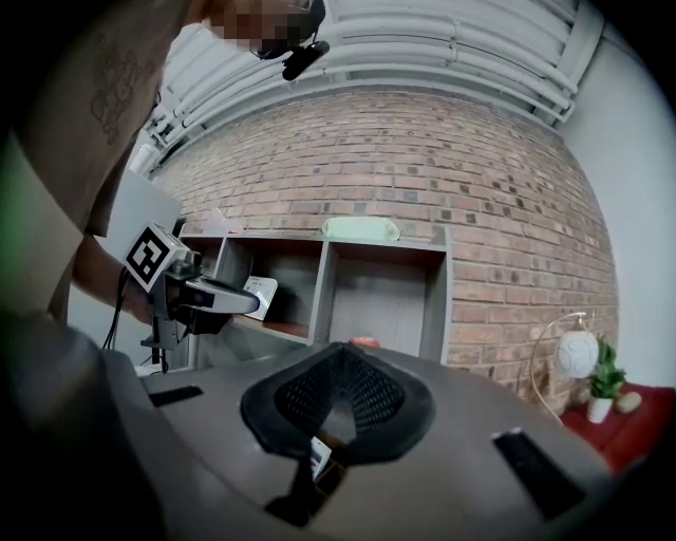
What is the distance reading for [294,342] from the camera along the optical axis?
16.65 inches

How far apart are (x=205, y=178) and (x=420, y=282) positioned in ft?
4.402

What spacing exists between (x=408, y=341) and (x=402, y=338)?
1.7cm

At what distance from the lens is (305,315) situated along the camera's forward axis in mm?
440

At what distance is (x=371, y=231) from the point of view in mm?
336

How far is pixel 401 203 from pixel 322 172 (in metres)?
0.326

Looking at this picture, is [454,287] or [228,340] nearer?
[454,287]

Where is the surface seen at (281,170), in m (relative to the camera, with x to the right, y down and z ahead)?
(-0.273, -0.425, 0.613)

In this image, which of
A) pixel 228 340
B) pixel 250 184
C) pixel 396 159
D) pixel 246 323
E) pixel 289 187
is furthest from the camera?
pixel 250 184

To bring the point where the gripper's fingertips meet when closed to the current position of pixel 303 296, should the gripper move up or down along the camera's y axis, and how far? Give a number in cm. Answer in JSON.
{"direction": "down", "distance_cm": 3.4}

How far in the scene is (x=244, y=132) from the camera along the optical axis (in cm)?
81.8

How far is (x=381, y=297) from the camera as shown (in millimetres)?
416

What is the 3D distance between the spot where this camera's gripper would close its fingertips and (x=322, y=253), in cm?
23.7

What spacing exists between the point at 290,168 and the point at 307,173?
0.103 m

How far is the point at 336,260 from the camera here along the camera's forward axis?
41.7 centimetres

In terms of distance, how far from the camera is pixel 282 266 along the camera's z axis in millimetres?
489

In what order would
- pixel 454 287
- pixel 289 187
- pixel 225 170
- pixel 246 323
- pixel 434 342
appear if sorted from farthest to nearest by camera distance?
pixel 225 170
pixel 289 187
pixel 454 287
pixel 246 323
pixel 434 342

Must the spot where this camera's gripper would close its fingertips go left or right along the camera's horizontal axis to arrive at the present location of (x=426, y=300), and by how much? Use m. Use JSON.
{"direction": "right", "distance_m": 0.222}

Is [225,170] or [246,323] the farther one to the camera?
[225,170]

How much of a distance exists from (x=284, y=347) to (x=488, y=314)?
1.982 ft

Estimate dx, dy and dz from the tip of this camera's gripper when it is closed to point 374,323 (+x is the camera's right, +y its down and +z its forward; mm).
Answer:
(89, 99, 297)

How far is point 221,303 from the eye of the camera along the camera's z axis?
17.4 centimetres

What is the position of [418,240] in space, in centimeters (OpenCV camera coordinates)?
(22.2, -7.8, 43.9)

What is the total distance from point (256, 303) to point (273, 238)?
0.200m

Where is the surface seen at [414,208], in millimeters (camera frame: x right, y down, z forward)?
(225, -184, 462)

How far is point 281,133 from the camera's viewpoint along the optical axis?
2.299ft

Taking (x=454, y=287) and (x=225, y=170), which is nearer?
(x=454, y=287)
